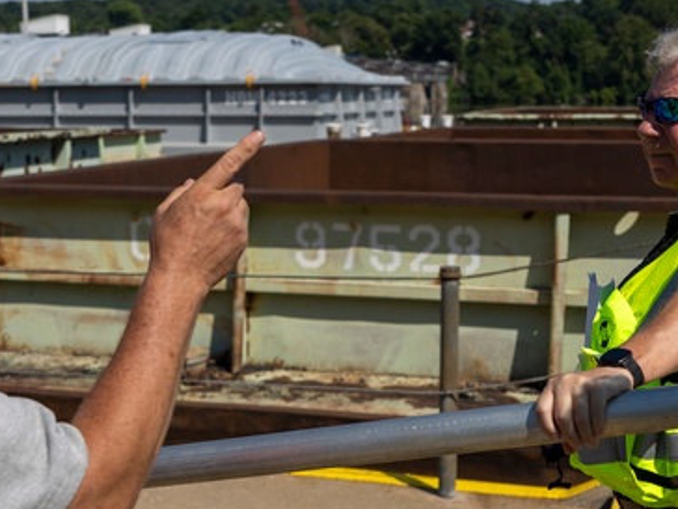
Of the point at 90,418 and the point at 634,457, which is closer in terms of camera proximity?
the point at 90,418

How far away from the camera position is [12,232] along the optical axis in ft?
24.6

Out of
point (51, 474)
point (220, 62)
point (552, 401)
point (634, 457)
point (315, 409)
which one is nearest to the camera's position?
point (51, 474)

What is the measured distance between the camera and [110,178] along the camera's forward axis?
8395 millimetres

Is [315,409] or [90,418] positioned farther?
[315,409]

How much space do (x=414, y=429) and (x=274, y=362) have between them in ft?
17.5

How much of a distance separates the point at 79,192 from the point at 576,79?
75.8 meters

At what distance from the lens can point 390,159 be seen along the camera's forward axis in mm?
11025

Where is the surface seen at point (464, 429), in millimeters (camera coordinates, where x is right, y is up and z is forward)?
(191, -266, 1807)

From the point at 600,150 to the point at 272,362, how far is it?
4.47 metres

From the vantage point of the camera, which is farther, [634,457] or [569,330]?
[569,330]

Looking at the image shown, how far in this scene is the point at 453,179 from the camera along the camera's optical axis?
10903 mm

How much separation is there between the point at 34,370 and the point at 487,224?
2947 millimetres

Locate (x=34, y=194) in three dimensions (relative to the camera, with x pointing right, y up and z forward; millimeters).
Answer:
(-1844, 352, 7348)

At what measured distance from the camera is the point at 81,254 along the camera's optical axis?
24.1 ft

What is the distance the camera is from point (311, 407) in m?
6.39

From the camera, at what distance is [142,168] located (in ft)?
28.1

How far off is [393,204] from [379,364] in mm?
940

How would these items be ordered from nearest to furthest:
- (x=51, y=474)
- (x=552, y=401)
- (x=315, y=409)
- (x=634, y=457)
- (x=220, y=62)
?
(x=51, y=474)
(x=552, y=401)
(x=634, y=457)
(x=315, y=409)
(x=220, y=62)

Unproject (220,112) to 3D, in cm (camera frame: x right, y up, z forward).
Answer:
(-194, 229, 2003)

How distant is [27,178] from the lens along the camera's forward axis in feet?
27.0

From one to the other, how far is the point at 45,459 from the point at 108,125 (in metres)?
19.8

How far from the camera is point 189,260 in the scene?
1.59m
